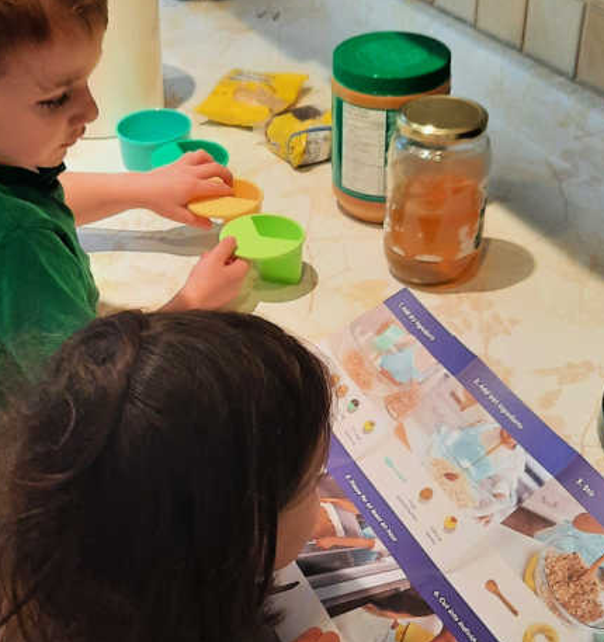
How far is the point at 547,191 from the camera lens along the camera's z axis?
1.25m

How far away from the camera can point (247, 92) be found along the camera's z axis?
1.44 m

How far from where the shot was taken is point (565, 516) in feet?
2.67

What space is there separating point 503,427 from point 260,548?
31 centimetres

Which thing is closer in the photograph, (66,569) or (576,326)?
(66,569)

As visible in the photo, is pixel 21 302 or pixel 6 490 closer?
pixel 6 490

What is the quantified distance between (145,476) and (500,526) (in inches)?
12.8

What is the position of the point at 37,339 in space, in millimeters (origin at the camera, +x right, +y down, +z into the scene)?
(-220, 15, 854)

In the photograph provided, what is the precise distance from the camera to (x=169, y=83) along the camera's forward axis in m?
1.52

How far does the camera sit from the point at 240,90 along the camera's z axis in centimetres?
145

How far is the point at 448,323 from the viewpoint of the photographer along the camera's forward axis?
1.05 m

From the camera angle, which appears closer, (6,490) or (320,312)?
(6,490)

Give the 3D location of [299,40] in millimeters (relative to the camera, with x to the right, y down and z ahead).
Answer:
(-3, -446, 1629)

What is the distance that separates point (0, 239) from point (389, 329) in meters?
0.38

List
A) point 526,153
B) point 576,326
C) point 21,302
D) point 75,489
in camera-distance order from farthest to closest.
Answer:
point 526,153, point 576,326, point 21,302, point 75,489

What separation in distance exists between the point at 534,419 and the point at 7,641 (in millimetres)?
473

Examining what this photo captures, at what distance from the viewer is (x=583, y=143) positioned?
1292mm

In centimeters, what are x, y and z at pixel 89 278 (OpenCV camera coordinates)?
(-20, -4, 96)

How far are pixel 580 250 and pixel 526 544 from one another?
1.49 ft

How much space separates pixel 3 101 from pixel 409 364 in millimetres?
432

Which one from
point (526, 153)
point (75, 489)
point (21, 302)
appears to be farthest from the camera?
point (526, 153)

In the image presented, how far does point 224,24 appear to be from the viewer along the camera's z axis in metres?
1.69

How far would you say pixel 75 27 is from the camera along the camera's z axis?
865mm
